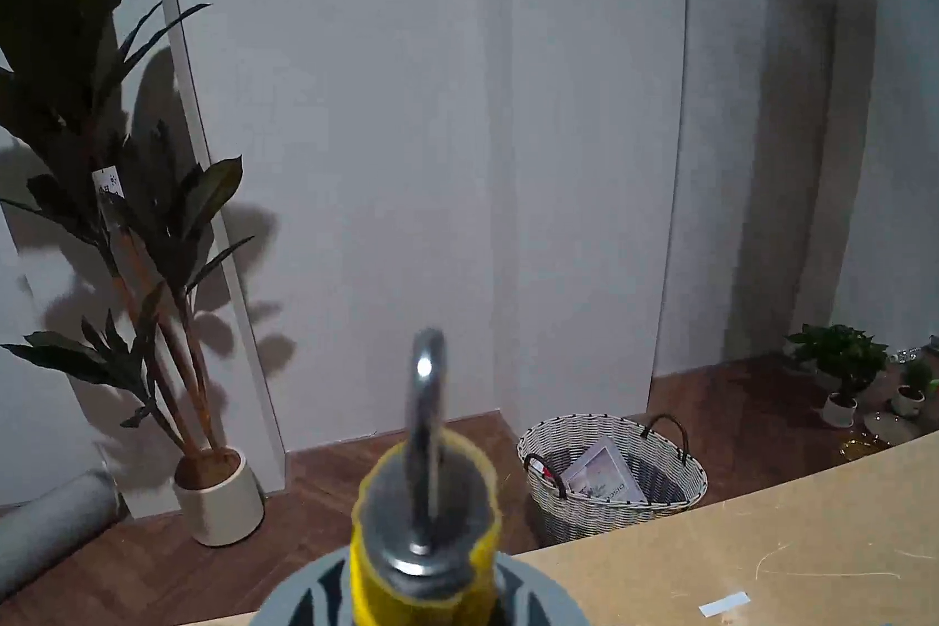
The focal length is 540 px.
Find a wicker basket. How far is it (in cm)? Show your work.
Location: (669, 474)
Edges: (528, 487), (688, 447)
Size in the image = √((688 - 528)² + (487 - 447)²) = 165 px
Actual size ≈ 37.5 cm
Distance = focal length · actual size / size in the image = 540 · 37.5 / 165 = 122.7 cm
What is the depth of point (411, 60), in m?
1.394
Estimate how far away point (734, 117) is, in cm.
165.9
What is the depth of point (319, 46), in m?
1.333
